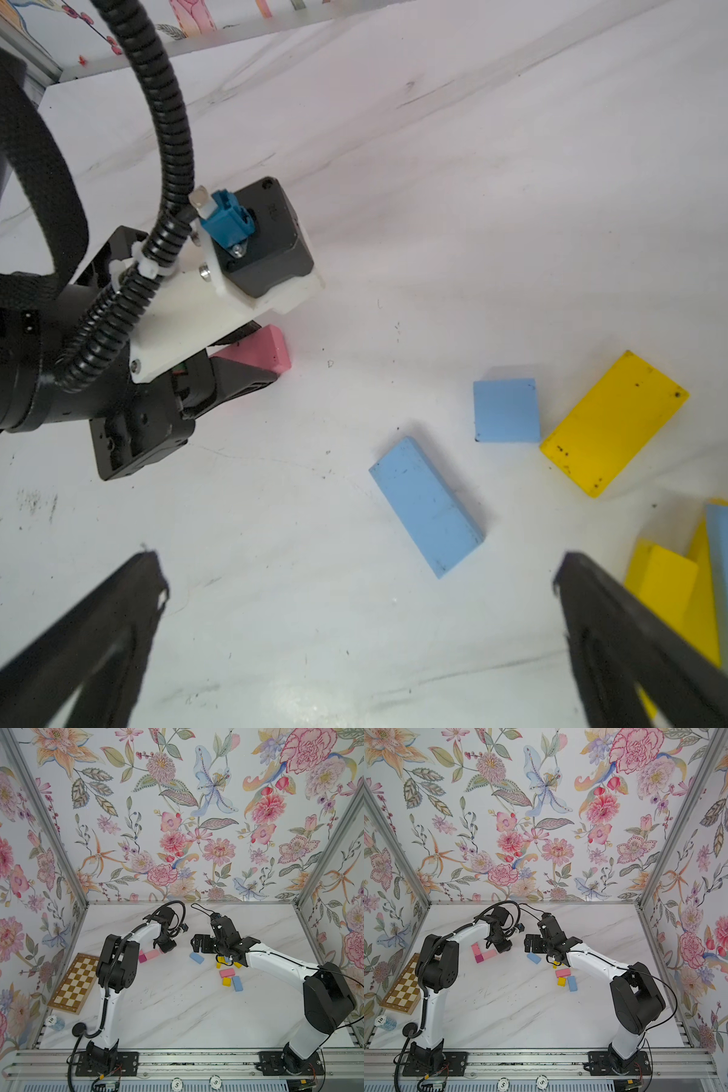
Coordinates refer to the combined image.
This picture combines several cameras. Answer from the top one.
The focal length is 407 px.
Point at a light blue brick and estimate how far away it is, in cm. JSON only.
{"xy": [427, 504], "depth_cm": 20.9}
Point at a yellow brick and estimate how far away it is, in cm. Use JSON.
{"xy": [612, 421], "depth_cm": 18.7}
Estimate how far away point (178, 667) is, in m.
0.252
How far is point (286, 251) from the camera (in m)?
0.150
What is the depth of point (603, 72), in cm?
24.9
